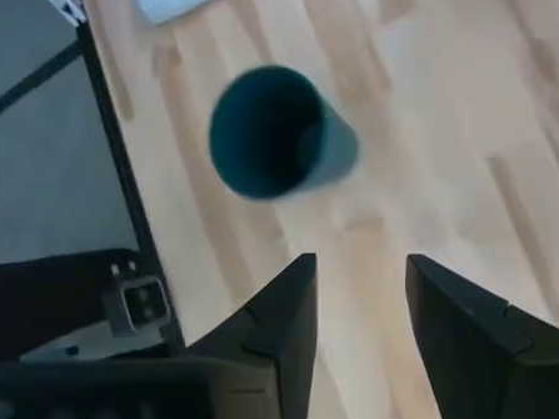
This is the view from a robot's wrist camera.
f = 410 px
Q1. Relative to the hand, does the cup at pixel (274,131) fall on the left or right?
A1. left

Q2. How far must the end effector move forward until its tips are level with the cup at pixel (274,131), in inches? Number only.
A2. 8.5

